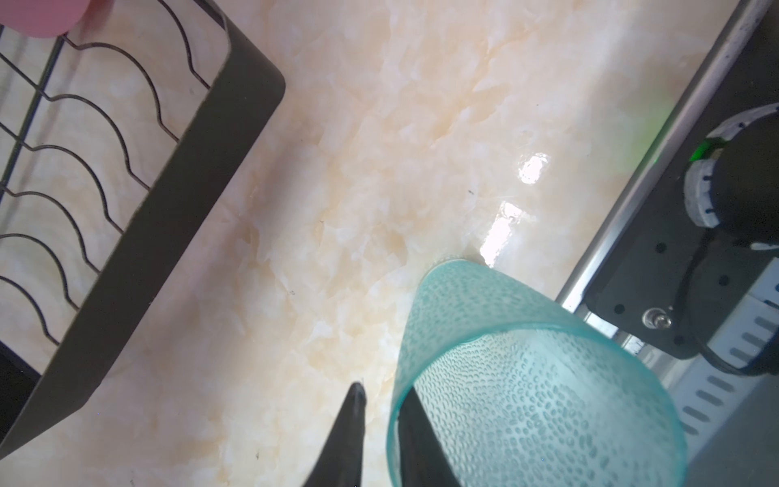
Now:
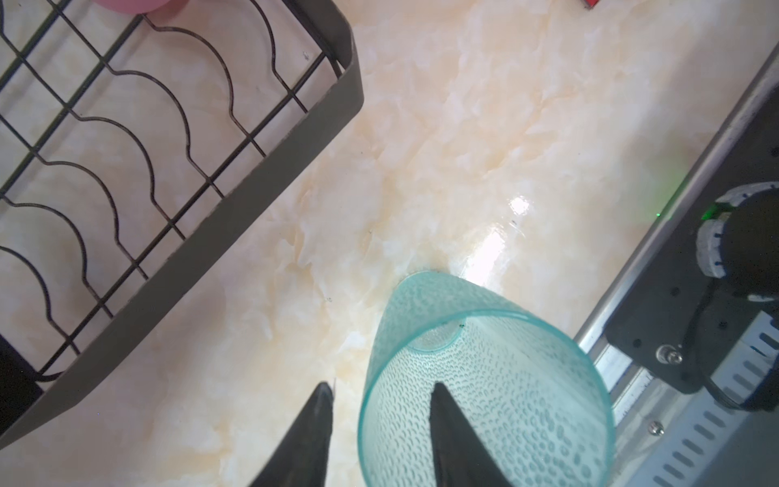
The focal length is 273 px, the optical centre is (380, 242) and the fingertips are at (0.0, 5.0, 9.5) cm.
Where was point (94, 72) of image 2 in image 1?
[33, 102]
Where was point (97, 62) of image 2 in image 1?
[34, 92]
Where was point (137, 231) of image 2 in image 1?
[102, 248]
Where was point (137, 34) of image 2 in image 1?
[68, 57]
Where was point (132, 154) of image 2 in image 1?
[84, 176]
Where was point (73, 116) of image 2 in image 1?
[26, 147]
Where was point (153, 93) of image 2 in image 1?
[89, 113]
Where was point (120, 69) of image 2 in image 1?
[54, 94]
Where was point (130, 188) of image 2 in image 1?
[90, 208]
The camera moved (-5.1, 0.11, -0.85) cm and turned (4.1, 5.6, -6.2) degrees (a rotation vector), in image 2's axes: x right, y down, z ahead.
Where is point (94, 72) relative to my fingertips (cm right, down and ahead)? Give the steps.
Same point in image 1: (33, 102)
Lens distortion: small
Corrected for the turn = (33, 102) rotated by (-4.1, -5.6, 6.2) degrees = (-10, 67)
Disparity in x = -10 - 94 = -104 px
Pixels from centre = -10 - 380 = -390 px
Depth = (focal length * move right - pixels from centre * move ahead) / disparity = (273 * (-5.1) - (-390) * (-0.85)) / (-104) = (-1392.3 - 331.5) / (-104) = -1723.8 / (-104) = 16.6 cm
Right of the camera ≈ -17.5 cm
Down from the camera ≈ -9.8 cm
Offset = (right, down, depth) - fingertips = (-17.5, -9.8, 16.6) - (0.0, 5.0, 9.5) = (-17.5, -14.8, 7.1) cm
Would the fingertips close on that exact spot? no
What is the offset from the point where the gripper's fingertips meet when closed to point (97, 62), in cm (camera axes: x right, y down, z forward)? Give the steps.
Same point in image 1: (34, 92)
Lens distortion: small
Corrected for the turn = (34, 92) rotated by (-4.1, -5.6, 6.2) degrees = (-7, 57)
Disparity in x = -7 - 97 = -104 px
Pixels from centre = -7 - 380 = -387 px
Depth = (focal length * move right - pixels from centre * move ahead) / disparity = (273 * (-5.1) - (-387) * (-0.85)) / (-104) = (-1392.3 - 328.95) / (-104) = -1721.25 / (-104) = 16.6 cm
Right of the camera ≈ -17.3 cm
Down from the camera ≈ -10.4 cm
Offset = (right, down, depth) - fingertips = (-17.3, -10.4, 16.6) - (0.0, 5.0, 9.5) = (-17.3, -15.4, 7.1) cm
Would the fingertips close on that exact spot? no
